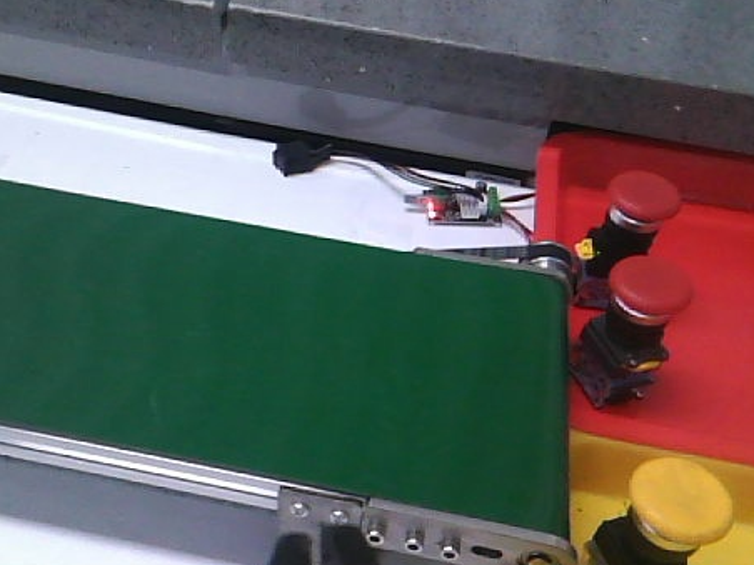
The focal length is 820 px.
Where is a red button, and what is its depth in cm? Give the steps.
Location: (641, 194)
Opposite edges: (613, 180), (676, 211)
Size in the image = sqrt((676 - 613)**2 + (211 - 180)**2) = 70 px
True size ~ 3.5 cm
Depth = focal length * true size / size in the image = 820 * 3.5 / 70 = 41.0 cm
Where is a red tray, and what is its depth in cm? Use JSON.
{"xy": [753, 390], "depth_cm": 44.1}
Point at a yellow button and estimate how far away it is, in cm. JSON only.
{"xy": [681, 502], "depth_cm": 30.6}
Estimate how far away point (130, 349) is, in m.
0.35
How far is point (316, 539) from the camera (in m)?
0.33
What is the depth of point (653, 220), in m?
0.42
